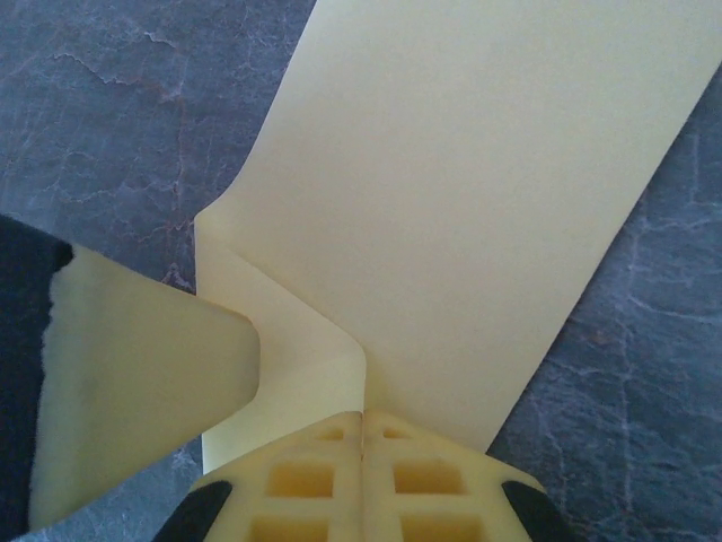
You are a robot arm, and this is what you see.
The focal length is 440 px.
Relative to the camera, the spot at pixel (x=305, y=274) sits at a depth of 11 cm.
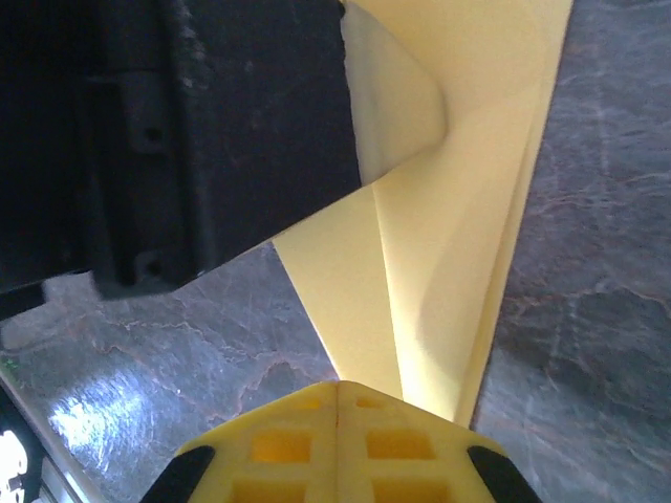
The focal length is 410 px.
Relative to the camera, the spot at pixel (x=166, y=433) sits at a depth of 20 cm.
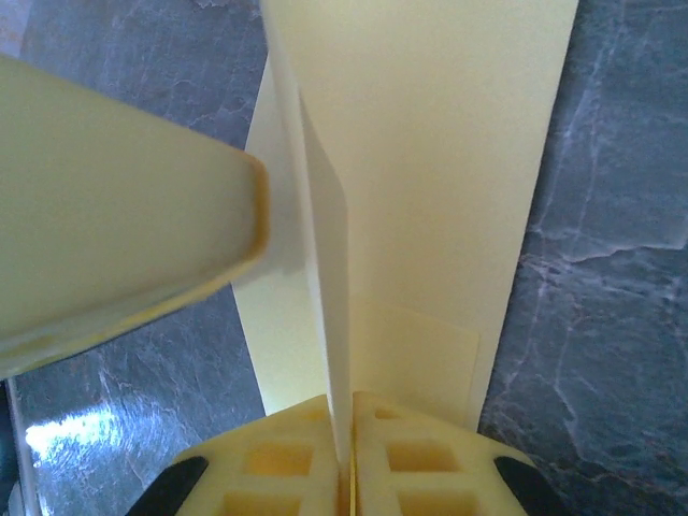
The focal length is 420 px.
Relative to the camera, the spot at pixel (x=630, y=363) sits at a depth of 7 cm.
